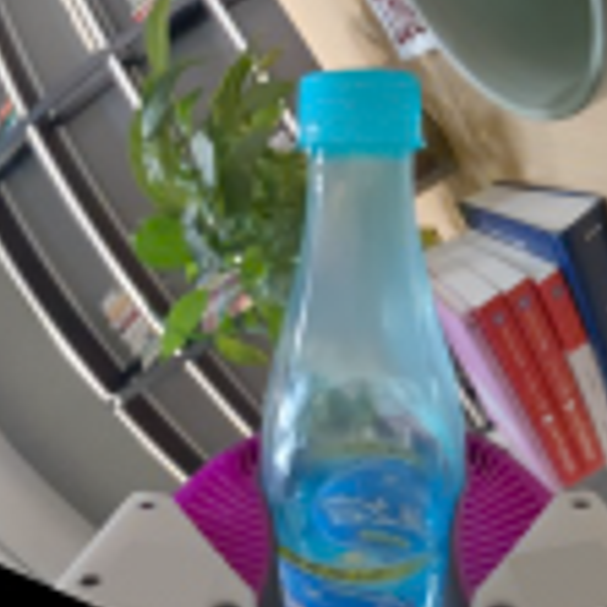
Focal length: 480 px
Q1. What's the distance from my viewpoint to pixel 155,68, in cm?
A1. Close to 42.9 centimeters.

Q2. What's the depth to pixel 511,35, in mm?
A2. About 129 millimeters from the camera.

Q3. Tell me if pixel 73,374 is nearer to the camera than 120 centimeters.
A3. no

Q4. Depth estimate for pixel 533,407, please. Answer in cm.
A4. Close to 31.0 centimeters.

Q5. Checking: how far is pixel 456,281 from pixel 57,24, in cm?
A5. Best guess: 207.1 centimeters.

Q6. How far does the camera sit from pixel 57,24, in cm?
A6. Somewhere near 158.3 centimeters.

